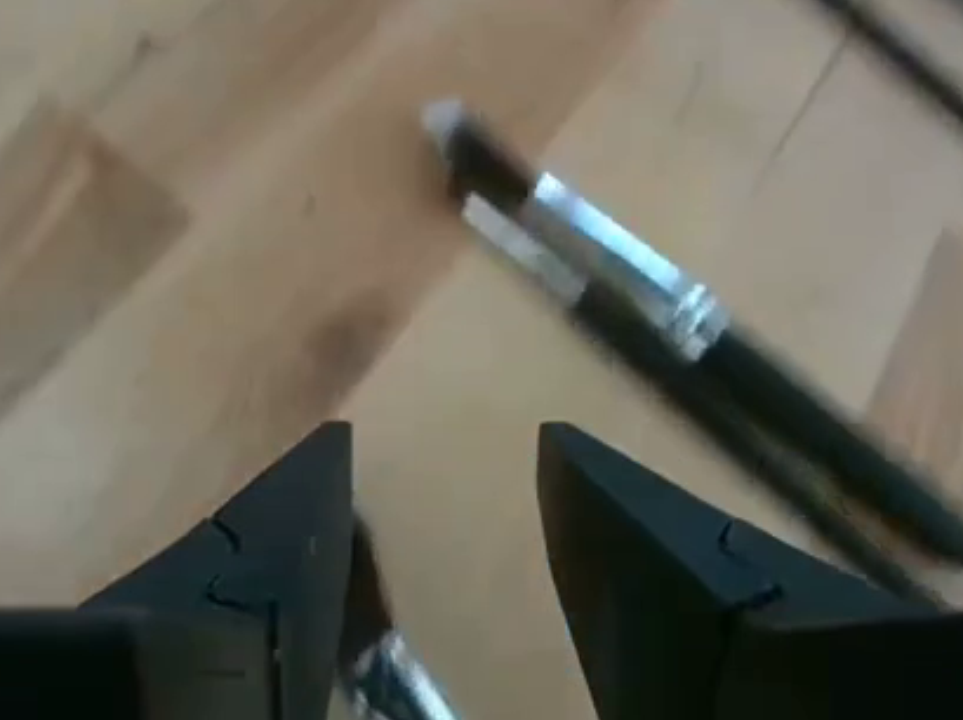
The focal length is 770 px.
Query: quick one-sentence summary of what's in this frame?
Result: A slightly blurry wrist-camera view of several dark-handled paintbrushes lying on a wooden surface, with two dark gripper fingers at the bottom.
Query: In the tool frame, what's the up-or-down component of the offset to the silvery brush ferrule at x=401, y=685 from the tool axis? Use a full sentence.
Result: According to the wrist camera, the silvery brush ferrule at x=401, y=685 sits relative to the claw's center line at 4.5 centimetres down.
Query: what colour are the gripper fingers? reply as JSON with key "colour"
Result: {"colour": "black"}
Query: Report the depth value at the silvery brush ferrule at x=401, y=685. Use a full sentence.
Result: From the viewpoint of this photo, the silvery brush ferrule at x=401, y=685 is 12.7 centimetres away.
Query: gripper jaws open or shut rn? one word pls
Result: Open
